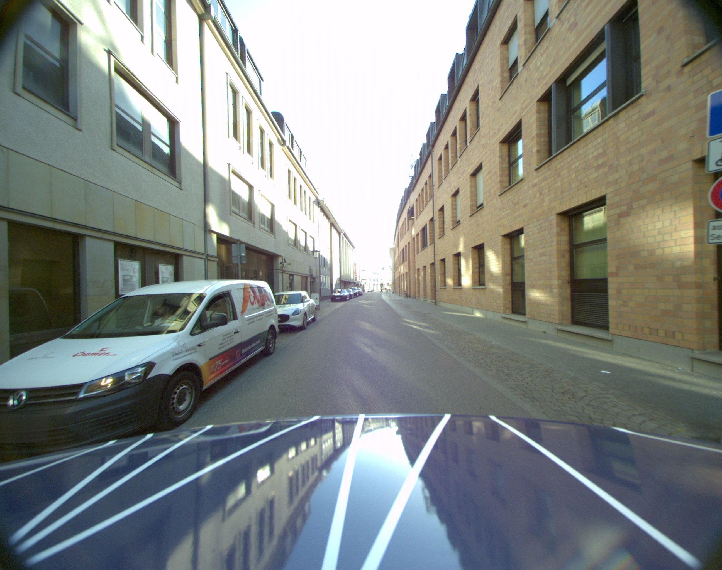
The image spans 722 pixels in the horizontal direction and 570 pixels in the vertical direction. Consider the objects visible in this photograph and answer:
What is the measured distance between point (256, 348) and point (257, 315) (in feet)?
2.34

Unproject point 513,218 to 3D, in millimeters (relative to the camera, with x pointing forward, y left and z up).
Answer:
(9292, -5523, 2538)

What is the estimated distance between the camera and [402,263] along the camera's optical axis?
3953 centimetres

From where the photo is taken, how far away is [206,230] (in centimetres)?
975

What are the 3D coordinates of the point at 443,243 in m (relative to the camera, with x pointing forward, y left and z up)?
(18.14, -5.77, 3.18)

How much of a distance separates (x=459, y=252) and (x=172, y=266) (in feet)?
44.8

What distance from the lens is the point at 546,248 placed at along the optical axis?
7.60m

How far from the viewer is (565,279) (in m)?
7.09

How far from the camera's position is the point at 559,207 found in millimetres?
6984

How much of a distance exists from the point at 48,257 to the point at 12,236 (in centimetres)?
60

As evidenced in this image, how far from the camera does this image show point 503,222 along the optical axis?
9931 millimetres

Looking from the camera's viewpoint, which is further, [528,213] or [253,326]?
[528,213]

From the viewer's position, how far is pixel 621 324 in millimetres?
5371

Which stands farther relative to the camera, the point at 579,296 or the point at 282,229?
the point at 282,229

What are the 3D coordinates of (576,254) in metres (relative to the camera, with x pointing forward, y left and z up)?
(6.98, -5.89, 0.92)

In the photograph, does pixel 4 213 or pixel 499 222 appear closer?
pixel 4 213

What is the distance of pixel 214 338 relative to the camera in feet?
11.7

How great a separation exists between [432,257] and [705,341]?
17.4 metres

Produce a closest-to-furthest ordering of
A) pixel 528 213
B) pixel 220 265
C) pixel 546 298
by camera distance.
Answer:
pixel 546 298 < pixel 528 213 < pixel 220 265

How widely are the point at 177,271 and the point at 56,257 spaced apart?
11.0ft

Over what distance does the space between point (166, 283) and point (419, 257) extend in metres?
22.6

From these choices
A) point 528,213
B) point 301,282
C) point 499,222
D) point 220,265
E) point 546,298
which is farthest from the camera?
point 301,282

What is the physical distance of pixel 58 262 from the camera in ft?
16.4
